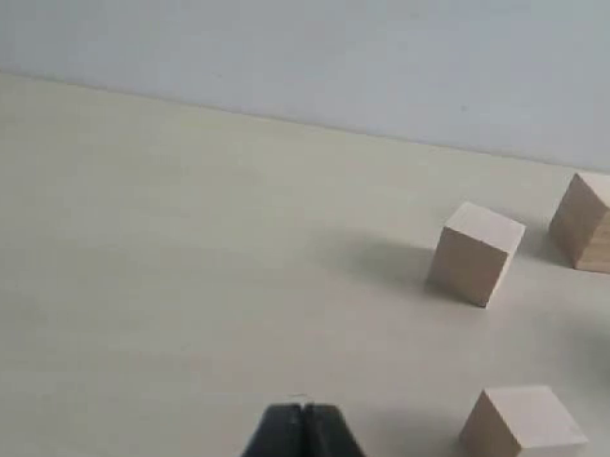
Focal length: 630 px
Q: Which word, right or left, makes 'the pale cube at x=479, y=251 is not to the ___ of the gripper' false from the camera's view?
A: right
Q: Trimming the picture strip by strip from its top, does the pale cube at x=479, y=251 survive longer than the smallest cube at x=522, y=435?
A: no
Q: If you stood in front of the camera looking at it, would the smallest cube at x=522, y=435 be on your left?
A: yes
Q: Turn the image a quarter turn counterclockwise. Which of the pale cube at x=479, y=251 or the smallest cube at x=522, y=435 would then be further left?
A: the pale cube
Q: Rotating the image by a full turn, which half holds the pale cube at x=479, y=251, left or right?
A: right
